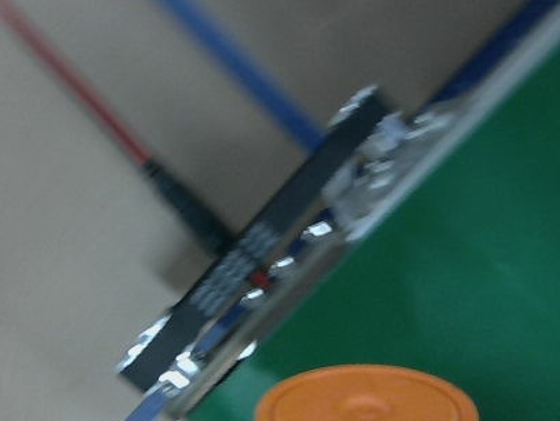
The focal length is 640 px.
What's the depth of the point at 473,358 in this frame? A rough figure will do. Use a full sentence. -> Along the camera's viewing axis, the point at 473,358 is 196 mm out.
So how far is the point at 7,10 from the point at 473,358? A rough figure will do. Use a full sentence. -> The straight-line distance between the point at 7,10 and the point at 473,358 is 212 mm.
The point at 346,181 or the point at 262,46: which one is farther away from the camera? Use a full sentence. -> Seen from the camera, of the point at 346,181 and the point at 262,46 the further one is the point at 262,46.
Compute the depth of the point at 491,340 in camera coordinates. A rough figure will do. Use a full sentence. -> From the viewpoint of this photo, the point at 491,340 is 196 mm away.
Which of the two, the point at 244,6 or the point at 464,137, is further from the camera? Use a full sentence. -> Between the point at 244,6 and the point at 464,137, the object deeper in the scene is the point at 244,6.
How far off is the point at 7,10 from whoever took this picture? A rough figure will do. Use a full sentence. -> The z-distance from the camera to the point at 7,10 is 253 mm.
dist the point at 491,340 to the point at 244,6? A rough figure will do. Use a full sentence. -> The point at 244,6 lies at a distance from the point at 491,340 of about 155 mm.
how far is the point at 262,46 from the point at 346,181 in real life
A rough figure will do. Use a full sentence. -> The distance separating the point at 346,181 and the point at 262,46 is roughly 73 mm.
